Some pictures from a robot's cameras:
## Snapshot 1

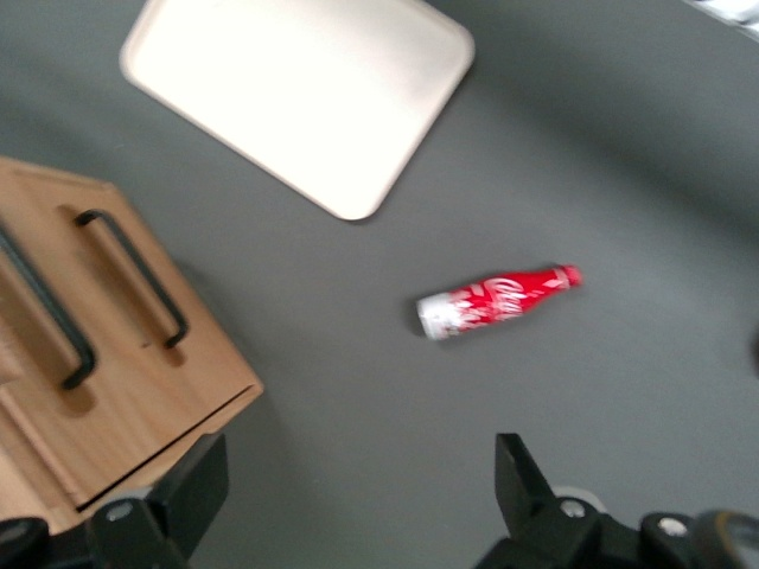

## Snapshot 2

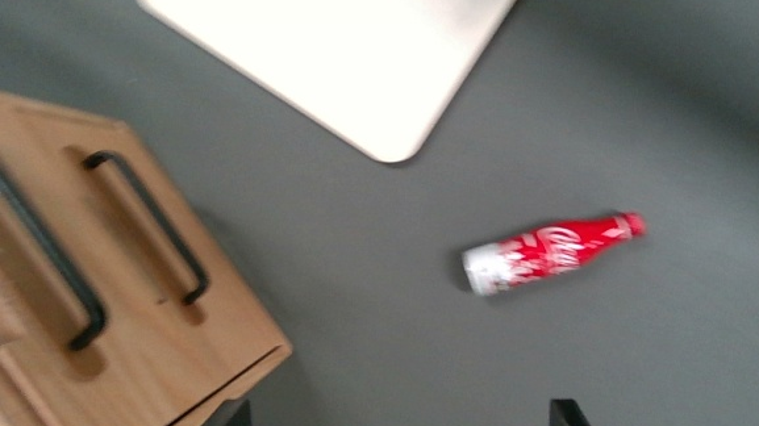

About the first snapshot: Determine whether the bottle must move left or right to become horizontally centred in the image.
left
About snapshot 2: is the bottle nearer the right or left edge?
right
